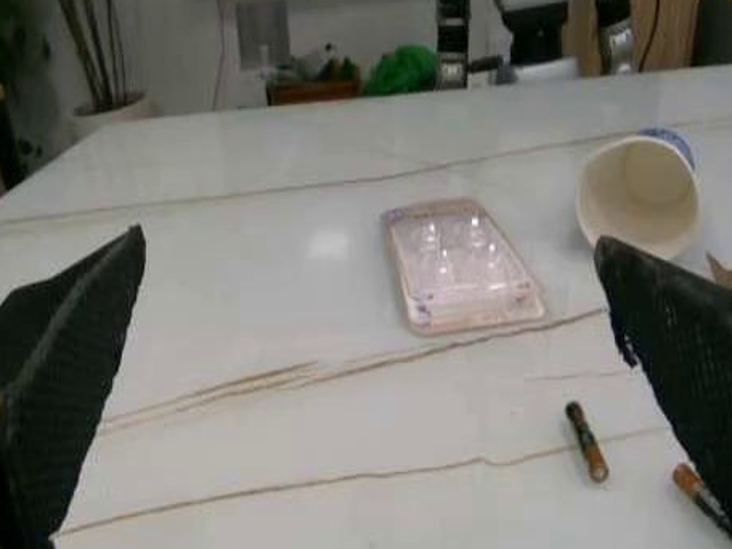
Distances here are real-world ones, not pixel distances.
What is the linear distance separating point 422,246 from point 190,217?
0.295 meters

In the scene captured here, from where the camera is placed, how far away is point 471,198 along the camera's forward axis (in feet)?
1.911

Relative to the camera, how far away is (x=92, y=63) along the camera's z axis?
238.7 cm

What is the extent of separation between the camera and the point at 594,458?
0.308 metres

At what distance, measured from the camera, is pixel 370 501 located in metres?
0.308

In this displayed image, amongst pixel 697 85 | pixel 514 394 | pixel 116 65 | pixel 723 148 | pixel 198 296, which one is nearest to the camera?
pixel 514 394

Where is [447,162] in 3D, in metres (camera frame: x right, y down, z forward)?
(0.101, -0.106, 0.667)

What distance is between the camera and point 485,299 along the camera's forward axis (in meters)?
0.435

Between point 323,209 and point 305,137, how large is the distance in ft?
0.754

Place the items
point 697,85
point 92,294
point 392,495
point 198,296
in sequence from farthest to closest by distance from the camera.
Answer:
point 697,85 → point 198,296 → point 392,495 → point 92,294

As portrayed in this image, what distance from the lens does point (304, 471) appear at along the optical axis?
32.8 centimetres

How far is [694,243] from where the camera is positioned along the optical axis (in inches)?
18.87

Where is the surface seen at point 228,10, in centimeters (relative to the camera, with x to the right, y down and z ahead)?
(-68.6, -98.9, 249.2)

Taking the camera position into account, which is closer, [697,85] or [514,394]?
[514,394]

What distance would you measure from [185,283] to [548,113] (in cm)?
54.9

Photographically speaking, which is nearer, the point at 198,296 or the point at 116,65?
the point at 198,296

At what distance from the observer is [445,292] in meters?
0.447

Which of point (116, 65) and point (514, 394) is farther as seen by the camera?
point (116, 65)

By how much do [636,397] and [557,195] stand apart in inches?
10.07

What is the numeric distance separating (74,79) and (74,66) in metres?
0.054

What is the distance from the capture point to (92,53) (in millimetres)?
2516

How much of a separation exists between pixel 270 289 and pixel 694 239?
14.86 inches

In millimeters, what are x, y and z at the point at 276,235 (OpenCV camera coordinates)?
(-98, -33, 562)
